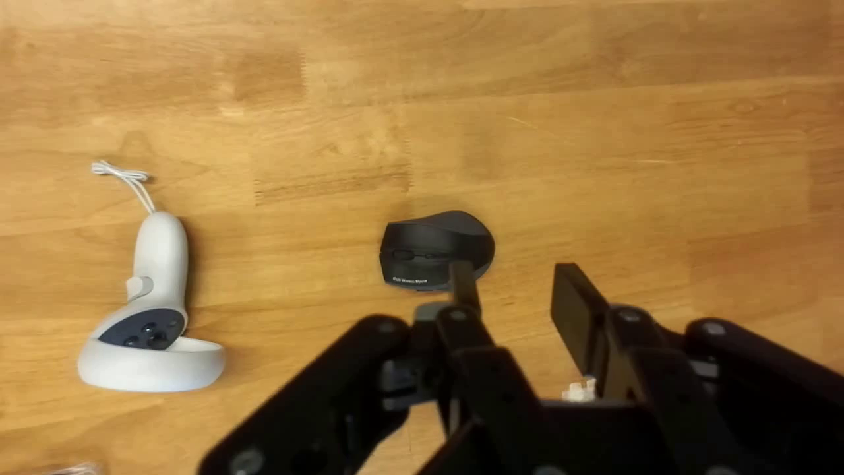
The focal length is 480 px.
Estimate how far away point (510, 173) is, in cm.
44.6
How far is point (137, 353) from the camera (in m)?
0.319
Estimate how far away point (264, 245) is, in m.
0.412
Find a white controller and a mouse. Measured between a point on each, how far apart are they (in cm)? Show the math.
White controller: pixel (162, 291), depth ≈ 36.8 cm
Mouse: pixel (432, 247), depth ≈ 40.3 cm
Gap across the image ≈ 20.9 cm
Depth gap = 40.3 − 36.8 = 3.5 cm
Distance = √(gap across the image² + depth gap²) = √(20.9² + 3.5²) = 21.2 cm
